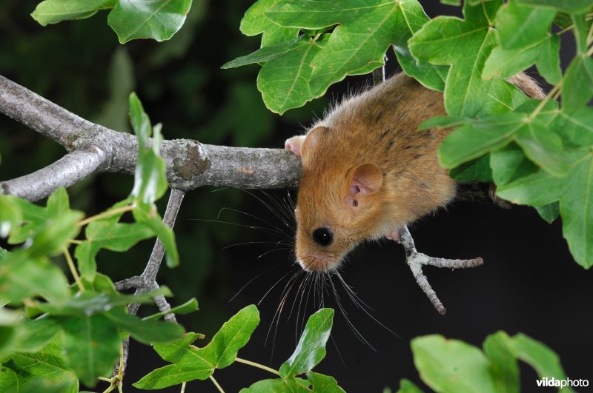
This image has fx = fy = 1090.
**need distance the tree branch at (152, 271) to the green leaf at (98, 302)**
0.093 m

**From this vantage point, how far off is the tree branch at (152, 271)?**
0.324 m

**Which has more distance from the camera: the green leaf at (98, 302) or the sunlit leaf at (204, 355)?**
The sunlit leaf

